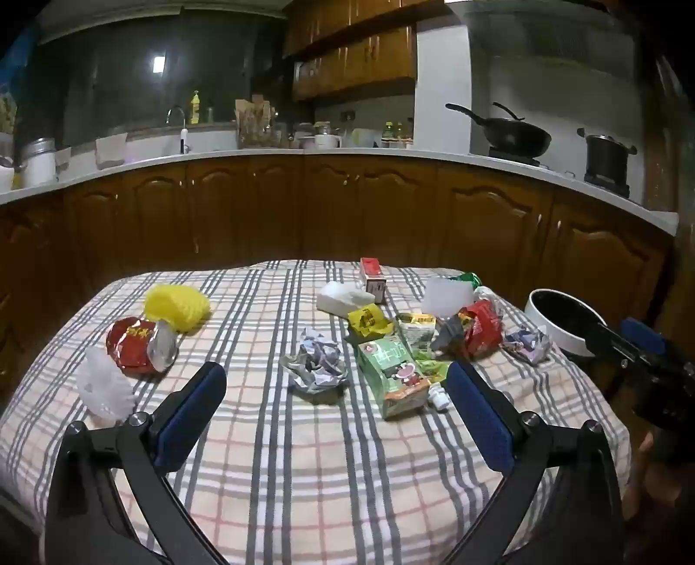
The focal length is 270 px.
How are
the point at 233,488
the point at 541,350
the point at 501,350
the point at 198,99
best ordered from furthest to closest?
the point at 198,99 → the point at 501,350 → the point at 541,350 → the point at 233,488

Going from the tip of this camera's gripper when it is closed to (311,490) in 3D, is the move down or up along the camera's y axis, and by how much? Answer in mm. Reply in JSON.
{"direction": "down", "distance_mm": 124}

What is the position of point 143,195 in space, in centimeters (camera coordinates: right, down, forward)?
(-92.7, -44.0, 101.0)

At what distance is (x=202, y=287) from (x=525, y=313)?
58.7 cm

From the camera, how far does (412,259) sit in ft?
3.615

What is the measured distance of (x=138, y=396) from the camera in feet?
0.710

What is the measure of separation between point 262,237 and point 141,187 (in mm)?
765

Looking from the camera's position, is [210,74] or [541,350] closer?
[541,350]

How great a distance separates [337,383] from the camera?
0.826ft

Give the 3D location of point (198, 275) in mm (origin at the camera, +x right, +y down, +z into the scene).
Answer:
(-275, -21, 495)

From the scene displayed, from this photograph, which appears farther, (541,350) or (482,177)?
(482,177)

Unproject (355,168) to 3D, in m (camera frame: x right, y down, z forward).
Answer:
(0.102, -0.563, 1.201)

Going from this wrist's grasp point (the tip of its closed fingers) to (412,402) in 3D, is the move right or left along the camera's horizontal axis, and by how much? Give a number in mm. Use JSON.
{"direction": "right", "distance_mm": 74}

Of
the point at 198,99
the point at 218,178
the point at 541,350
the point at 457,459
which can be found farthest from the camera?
the point at 198,99

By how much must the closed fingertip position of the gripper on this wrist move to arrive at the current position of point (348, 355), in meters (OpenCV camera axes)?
(0.017, 0.049, 0.187)

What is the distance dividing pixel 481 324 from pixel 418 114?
1.279 metres

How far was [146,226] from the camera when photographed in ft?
3.516

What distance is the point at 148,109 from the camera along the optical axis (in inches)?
47.91

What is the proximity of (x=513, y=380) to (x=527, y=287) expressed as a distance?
64.0 centimetres

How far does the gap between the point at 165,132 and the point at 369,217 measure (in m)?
1.436

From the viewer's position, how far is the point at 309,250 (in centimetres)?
167.8

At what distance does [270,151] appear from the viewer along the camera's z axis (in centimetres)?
133.6

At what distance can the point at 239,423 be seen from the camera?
216 millimetres

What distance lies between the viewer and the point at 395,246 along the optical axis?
1153mm

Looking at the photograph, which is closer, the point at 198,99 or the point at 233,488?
the point at 233,488

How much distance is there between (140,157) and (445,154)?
172.3 cm

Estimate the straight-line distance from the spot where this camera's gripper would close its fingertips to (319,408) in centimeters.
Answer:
14.0
